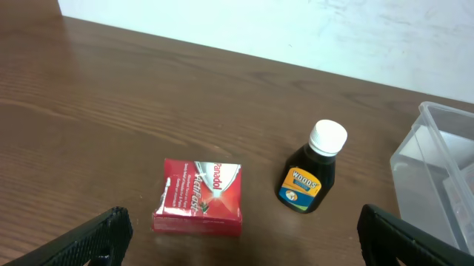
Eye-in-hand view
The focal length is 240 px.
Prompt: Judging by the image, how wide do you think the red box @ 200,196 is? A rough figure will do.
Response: 8 centimeters

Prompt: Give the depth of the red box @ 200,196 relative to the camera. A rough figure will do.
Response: 24 centimeters

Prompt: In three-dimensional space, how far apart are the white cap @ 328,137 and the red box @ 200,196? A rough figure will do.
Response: 13 centimeters

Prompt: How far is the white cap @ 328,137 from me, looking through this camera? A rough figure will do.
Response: 21 centimeters

